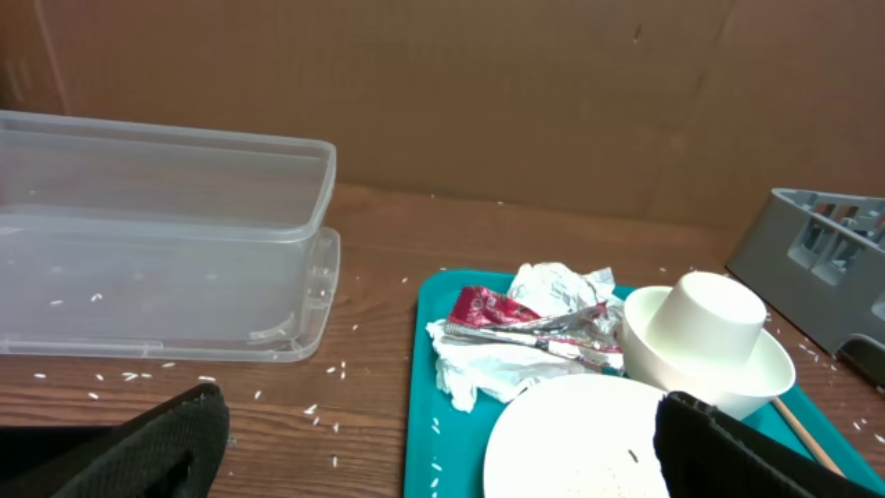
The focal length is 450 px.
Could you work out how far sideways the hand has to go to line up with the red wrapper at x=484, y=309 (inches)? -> Probably 1.2 inches to the right.
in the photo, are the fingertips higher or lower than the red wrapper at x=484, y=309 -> The fingertips are lower in the photo.
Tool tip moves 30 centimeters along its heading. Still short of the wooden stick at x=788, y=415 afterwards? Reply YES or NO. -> NO.
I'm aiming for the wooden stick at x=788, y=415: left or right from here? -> The answer is right.
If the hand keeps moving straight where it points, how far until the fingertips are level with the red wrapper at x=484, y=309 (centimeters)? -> About 20.7 centimeters.
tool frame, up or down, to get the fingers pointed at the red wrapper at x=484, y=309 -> Go down.
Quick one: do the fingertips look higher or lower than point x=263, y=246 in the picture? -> In the picture, the fingertips appear lower than point x=263, y=246.
